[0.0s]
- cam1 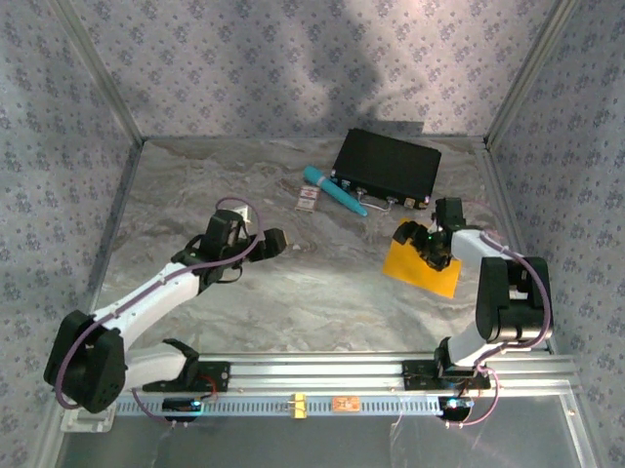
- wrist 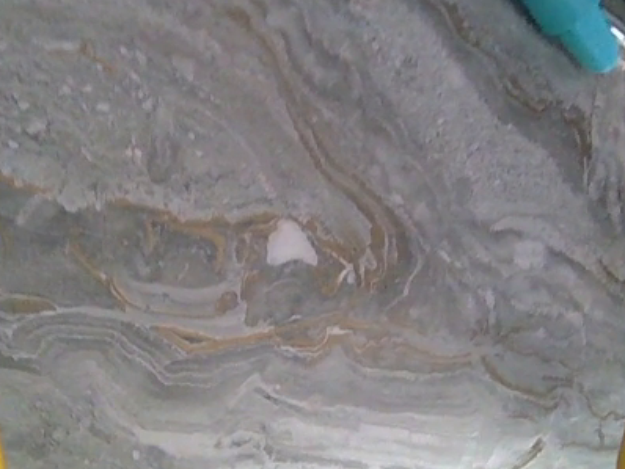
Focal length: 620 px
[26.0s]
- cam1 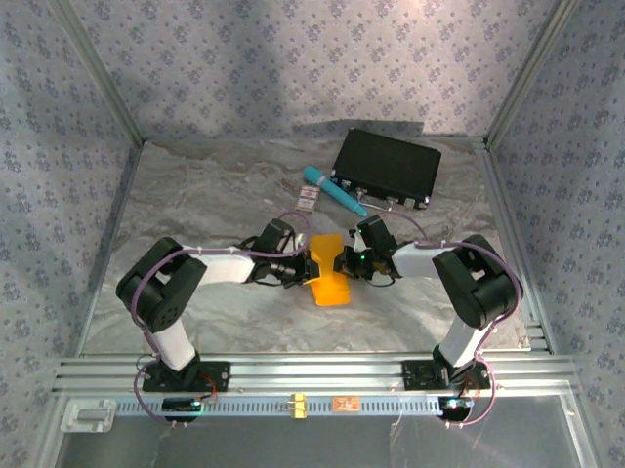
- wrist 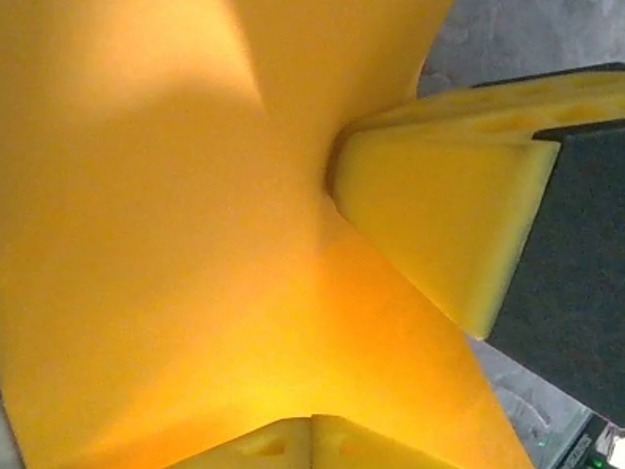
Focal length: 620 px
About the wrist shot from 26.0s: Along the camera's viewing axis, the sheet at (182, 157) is 3.5 inches out.
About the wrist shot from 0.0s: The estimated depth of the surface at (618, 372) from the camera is 12.7 inches.
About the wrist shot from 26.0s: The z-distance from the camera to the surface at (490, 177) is 3.8 inches.
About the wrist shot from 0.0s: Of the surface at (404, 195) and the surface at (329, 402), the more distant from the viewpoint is the surface at (404, 195).
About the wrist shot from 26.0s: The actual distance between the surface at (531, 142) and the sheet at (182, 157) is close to 2.1 inches.
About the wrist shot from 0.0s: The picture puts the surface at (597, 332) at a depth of 12.6 inches.
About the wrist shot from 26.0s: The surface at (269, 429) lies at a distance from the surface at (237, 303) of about 1.1 inches.
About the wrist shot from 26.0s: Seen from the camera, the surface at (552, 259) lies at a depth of 3.9 inches.
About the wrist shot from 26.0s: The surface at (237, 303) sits 4.3 inches from the camera.
